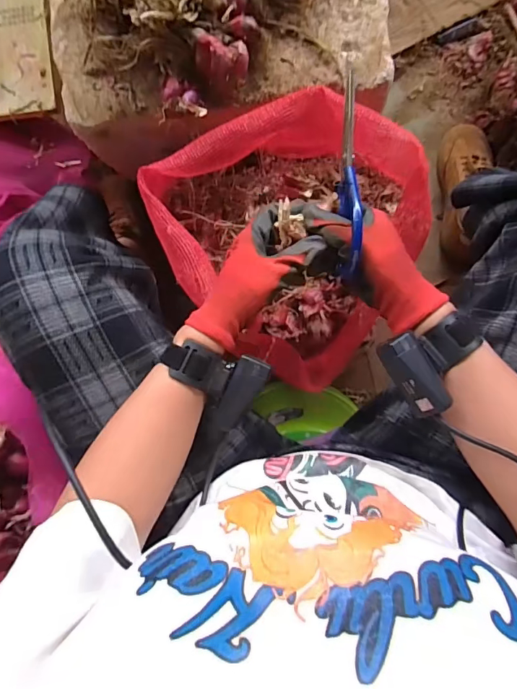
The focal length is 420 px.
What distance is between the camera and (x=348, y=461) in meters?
0.388

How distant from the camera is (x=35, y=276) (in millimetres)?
376

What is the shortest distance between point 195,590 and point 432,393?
223 millimetres

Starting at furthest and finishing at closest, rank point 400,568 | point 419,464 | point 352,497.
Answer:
point 419,464
point 352,497
point 400,568

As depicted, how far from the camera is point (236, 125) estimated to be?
0.487 meters

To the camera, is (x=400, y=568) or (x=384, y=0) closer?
(x=400, y=568)

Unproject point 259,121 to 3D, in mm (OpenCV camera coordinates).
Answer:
(1, -270, 483)

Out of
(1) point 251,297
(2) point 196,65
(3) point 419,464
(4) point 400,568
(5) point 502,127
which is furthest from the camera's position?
(5) point 502,127

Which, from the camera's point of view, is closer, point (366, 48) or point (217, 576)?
point (217, 576)

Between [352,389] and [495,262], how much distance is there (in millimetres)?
440

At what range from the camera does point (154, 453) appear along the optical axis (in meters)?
0.368

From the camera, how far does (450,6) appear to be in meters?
0.755

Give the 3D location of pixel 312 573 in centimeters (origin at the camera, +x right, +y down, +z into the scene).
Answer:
(2.8, 11.8, 24.1)

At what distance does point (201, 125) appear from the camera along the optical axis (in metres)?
0.530

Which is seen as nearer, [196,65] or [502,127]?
[196,65]

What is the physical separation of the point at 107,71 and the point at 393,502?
592mm

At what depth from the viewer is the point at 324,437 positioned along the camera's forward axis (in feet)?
1.965

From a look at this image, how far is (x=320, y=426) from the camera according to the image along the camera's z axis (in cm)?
63.1

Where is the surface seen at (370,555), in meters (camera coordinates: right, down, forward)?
(0.060, 0.111, 0.243)

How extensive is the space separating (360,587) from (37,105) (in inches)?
30.72

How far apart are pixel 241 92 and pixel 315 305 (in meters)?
0.295

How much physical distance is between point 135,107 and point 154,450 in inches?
17.26

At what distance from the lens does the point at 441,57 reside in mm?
784
